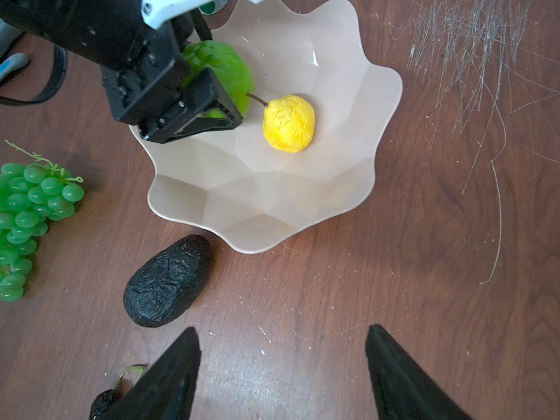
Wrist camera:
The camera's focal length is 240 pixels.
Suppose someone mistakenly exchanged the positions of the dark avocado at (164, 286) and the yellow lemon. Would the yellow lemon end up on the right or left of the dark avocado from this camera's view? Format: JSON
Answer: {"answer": "left"}
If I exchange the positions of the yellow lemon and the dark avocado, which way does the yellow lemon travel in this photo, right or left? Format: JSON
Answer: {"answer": "left"}
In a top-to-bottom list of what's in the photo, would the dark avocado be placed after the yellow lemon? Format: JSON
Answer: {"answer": "yes"}
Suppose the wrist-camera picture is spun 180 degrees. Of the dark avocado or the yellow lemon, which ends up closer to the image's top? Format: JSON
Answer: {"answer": "the dark avocado"}
